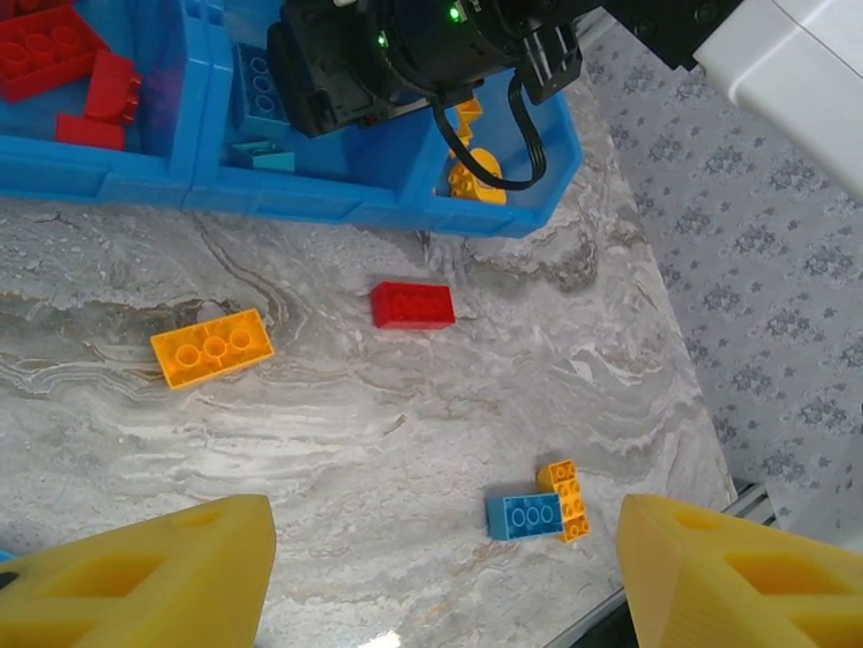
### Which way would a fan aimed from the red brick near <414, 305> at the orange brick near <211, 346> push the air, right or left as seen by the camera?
left

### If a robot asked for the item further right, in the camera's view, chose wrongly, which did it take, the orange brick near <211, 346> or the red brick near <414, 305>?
the orange brick

